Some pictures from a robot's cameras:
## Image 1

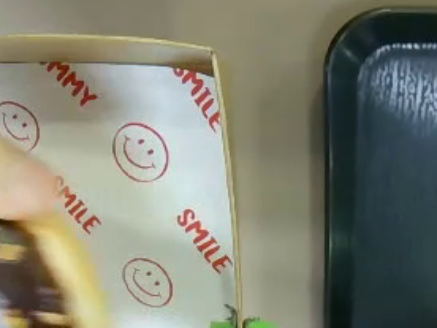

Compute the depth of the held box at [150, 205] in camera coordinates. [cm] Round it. 15
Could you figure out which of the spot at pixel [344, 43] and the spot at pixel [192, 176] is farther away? spot at pixel [344, 43]
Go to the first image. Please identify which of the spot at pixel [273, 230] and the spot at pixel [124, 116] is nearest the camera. spot at pixel [124, 116]
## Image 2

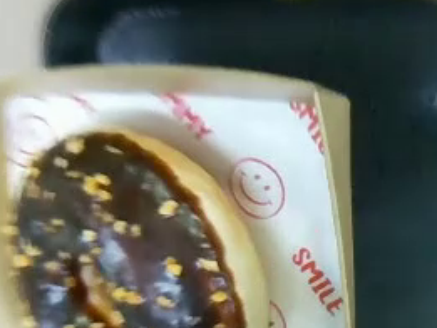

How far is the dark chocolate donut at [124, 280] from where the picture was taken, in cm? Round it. 15
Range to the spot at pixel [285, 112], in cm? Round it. 14
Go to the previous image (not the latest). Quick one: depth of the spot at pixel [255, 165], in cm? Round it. 32
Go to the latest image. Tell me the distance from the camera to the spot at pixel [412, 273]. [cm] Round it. 28
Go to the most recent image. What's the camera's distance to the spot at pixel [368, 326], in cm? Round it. 29
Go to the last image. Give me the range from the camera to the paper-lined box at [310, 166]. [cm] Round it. 14
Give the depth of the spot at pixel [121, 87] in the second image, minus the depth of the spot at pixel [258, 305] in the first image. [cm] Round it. -19
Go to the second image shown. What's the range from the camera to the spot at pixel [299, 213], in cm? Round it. 14
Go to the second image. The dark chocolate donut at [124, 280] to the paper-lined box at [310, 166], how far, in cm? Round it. 5
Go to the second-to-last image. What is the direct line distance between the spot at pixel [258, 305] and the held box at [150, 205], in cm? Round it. 21
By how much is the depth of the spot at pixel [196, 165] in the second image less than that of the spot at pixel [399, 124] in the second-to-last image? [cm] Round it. 15
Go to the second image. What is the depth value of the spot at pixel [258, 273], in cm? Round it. 15
